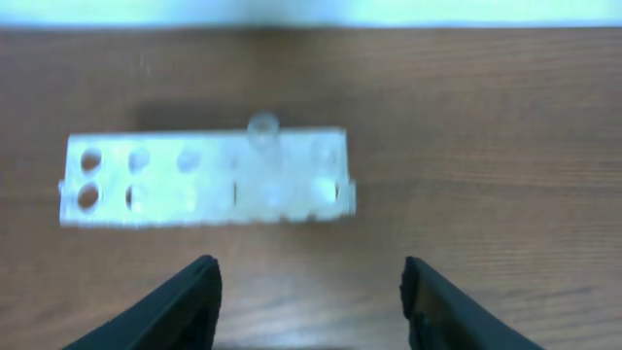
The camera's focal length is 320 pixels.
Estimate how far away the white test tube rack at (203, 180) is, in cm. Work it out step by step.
True span ≈ 18.6 cm
Opposite edges: (65, 177), (347, 167)
Span in the image = √((347 - 65)² + (177 - 167)²) = 282 px
Distance from the camera = focal length × true span / span in the image = 320 × 18.6 / 282 = 21.1 cm
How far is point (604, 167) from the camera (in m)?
0.310
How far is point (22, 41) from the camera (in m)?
0.317
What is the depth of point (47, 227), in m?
0.284
